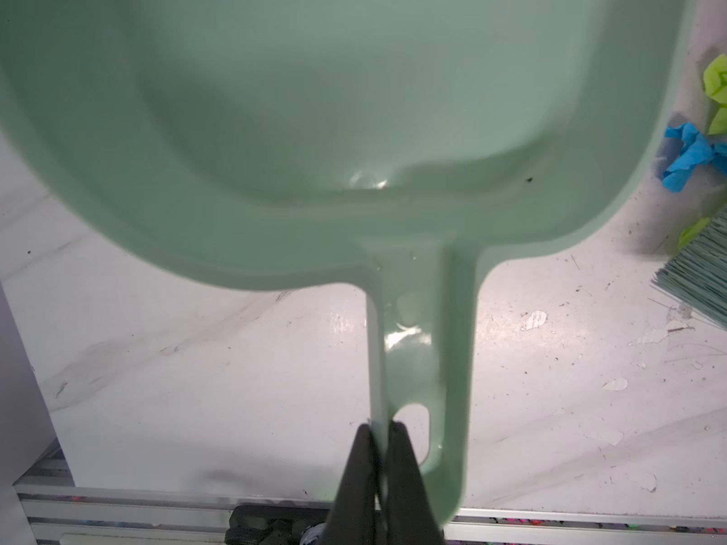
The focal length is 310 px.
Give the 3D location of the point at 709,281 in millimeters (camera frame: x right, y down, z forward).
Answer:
(188, 5, 154)

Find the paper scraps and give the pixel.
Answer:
[694, 233]

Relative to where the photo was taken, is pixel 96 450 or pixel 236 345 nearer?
pixel 236 345

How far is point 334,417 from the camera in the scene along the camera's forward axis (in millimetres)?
261

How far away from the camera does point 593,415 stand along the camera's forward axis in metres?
0.234

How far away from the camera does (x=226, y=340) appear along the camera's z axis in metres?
0.250

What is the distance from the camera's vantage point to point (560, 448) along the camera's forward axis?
0.805ft

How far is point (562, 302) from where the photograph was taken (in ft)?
0.692

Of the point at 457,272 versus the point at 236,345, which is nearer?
the point at 457,272

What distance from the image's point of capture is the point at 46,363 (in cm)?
27.7

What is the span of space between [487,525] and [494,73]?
0.347 metres

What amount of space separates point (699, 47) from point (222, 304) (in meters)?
0.340

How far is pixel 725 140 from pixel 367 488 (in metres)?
0.271

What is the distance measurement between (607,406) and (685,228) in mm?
135

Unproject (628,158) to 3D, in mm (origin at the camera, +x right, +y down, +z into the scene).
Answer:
(72, -29, 78)

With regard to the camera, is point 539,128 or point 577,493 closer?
point 539,128

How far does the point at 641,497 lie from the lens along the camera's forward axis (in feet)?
0.822

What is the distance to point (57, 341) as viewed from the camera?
26.9cm
